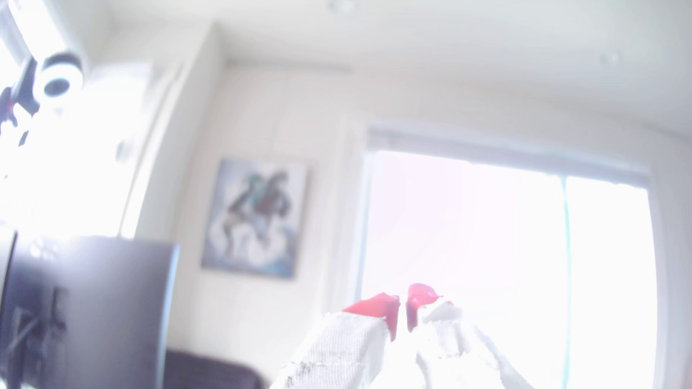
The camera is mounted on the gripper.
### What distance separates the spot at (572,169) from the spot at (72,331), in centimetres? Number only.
172.9

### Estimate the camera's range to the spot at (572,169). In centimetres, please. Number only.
160.5

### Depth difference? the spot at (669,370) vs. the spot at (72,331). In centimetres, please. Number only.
72.9

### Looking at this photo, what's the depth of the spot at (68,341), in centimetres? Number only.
57.7

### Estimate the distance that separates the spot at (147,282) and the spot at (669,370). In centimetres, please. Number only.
191.3

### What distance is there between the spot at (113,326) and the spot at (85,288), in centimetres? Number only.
9.3

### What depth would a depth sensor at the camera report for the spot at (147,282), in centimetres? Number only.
64.3

